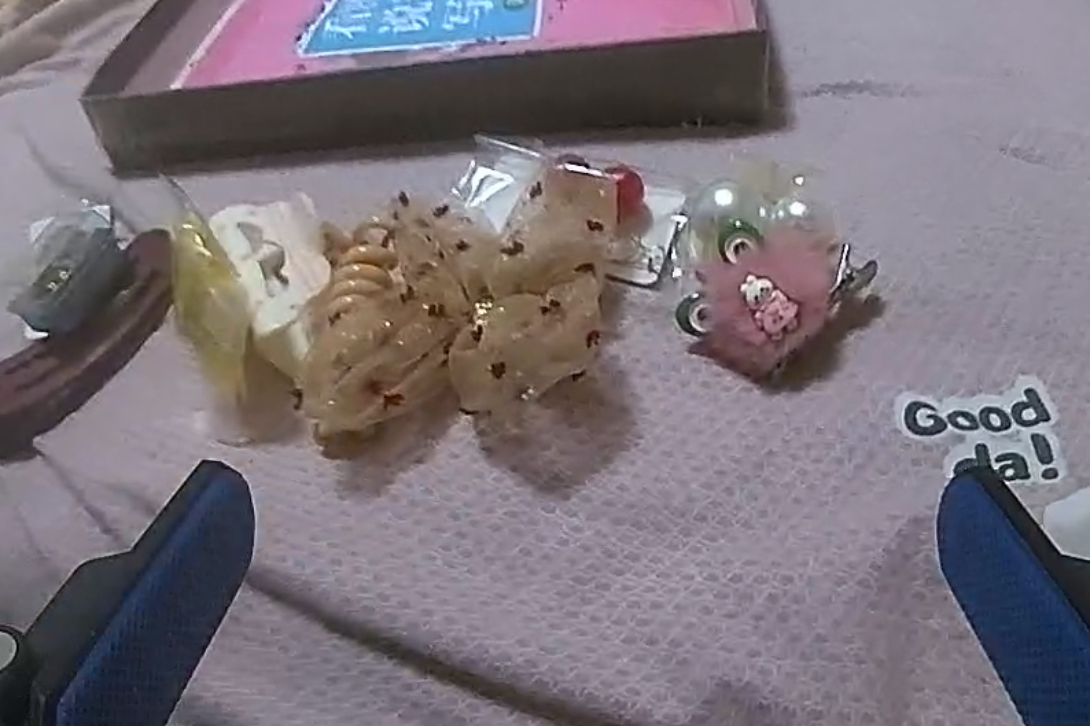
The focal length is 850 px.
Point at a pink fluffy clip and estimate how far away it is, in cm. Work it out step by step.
Position in the image: (768, 301)
Opposite edges: (768, 236), (768, 378)
Span in the image = 378 - 236 = 142 px
Real span ≈ 4.0 cm
Distance from the camera = focal length * real span / span in the image = 850 * 4.0 / 142 = 23.9 cm
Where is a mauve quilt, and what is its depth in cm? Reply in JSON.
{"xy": [600, 704], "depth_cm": 17.3}
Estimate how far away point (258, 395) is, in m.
0.25
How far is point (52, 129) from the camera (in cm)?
38.6
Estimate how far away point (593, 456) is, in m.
0.22
